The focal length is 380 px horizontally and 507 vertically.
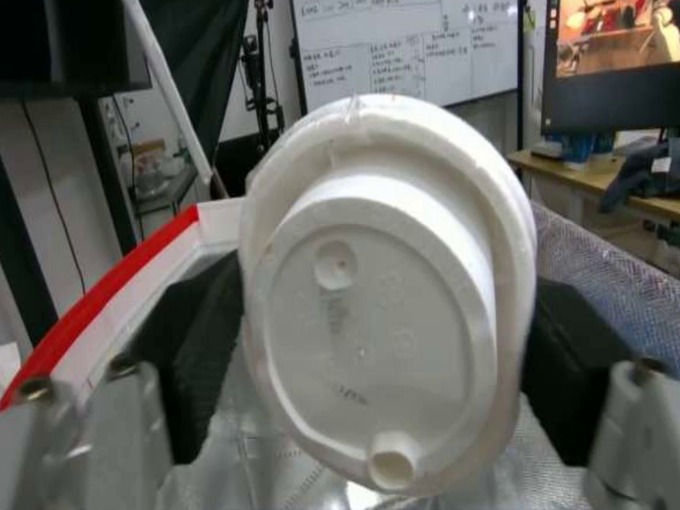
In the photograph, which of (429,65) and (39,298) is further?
(429,65)

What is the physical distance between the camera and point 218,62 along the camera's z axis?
3.565ft

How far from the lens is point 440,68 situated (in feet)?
8.12

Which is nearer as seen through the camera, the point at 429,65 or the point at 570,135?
the point at 570,135

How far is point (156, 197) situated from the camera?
5.322ft

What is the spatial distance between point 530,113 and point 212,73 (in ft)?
7.89

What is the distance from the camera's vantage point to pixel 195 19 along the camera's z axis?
3.410ft

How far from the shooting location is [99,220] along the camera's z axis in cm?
109.4

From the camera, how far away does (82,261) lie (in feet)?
3.20

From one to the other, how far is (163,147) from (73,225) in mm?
1543

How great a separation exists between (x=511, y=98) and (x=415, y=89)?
91.6 cm

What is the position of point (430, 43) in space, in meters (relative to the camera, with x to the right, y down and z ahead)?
(0.579, -1.014, 2.409)

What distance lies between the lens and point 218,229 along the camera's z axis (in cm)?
29.2

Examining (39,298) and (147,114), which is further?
(147,114)

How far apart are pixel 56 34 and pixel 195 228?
758mm

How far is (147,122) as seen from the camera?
91.02 inches

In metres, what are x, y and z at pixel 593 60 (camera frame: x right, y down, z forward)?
(0.681, -0.392, 1.015)

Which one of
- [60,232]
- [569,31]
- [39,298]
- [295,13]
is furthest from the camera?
[295,13]

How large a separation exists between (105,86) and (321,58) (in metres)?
1.53

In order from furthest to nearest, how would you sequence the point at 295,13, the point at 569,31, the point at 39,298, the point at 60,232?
the point at 295,13, the point at 569,31, the point at 60,232, the point at 39,298

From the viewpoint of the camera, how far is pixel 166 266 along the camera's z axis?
0.836 feet

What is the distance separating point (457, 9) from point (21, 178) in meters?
2.40

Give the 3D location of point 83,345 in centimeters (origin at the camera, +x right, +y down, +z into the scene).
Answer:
(-13.7, 3.6, 19.6)
